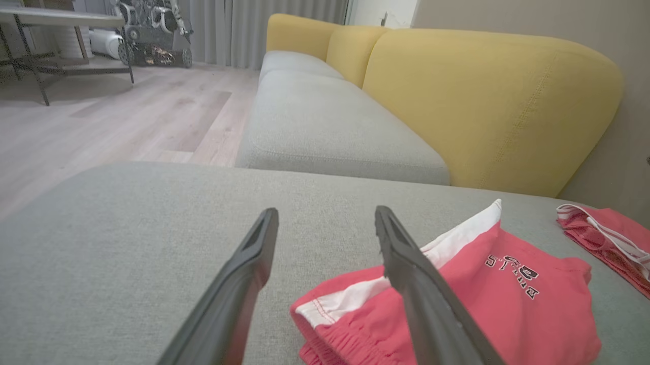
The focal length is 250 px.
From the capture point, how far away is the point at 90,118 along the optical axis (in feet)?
4.135

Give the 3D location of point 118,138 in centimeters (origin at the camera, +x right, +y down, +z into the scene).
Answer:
(-97.9, -26.0, 114.2)

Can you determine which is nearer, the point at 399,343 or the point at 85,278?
the point at 399,343

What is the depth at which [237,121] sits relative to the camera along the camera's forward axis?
158.5 centimetres

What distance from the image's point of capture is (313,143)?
0.593 meters

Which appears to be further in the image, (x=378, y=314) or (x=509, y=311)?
(x=509, y=311)

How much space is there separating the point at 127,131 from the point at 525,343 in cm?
160.7

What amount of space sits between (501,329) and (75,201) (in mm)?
444

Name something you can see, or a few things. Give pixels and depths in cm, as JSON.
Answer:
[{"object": "garment", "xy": [483, 294], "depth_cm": 20.6}]

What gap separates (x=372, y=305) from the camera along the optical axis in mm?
165

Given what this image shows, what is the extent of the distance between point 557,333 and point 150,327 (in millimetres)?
317

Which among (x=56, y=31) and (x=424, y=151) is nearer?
(x=424, y=151)

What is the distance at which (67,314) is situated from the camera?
0.567 feet

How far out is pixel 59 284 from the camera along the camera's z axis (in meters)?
0.192

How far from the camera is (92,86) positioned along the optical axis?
169.4cm

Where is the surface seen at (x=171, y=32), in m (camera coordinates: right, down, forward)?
(-1.630, -1.723, 2.564)

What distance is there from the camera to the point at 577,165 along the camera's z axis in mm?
639

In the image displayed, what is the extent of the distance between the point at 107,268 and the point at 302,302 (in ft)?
0.588
